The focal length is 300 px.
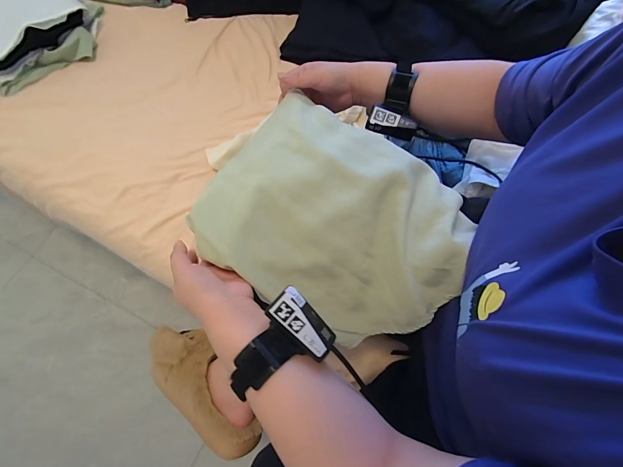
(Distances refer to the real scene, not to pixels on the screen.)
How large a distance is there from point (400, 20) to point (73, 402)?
4.353 feet

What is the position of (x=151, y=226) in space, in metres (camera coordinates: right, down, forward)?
(-0.300, -0.014, 0.567)

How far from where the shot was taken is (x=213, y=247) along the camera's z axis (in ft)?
1.105

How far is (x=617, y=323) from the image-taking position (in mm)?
170

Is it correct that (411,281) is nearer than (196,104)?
Yes

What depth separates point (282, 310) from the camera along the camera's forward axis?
280 millimetres

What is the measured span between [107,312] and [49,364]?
0.212 meters

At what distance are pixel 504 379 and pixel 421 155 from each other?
484 millimetres

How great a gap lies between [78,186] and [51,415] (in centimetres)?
75.9

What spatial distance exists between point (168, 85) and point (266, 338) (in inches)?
24.82

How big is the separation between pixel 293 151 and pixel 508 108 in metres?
0.261

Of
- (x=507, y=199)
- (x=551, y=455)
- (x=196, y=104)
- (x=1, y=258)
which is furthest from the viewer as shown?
(x=1, y=258)

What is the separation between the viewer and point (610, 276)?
0.190m

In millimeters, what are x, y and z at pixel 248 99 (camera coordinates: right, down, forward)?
(-136, -293, 660)

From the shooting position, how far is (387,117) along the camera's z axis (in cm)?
42.5

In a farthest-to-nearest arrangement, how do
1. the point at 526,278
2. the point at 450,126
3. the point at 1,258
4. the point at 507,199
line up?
1. the point at 1,258
2. the point at 450,126
3. the point at 507,199
4. the point at 526,278

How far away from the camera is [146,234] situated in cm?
56.5

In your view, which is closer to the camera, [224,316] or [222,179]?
[224,316]

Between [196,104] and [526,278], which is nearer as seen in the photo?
[526,278]

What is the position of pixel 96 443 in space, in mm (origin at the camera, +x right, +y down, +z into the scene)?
(-610, 595, 859)

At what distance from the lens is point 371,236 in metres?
0.362

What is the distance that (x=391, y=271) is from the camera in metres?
0.361

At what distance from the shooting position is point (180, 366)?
0.538 meters
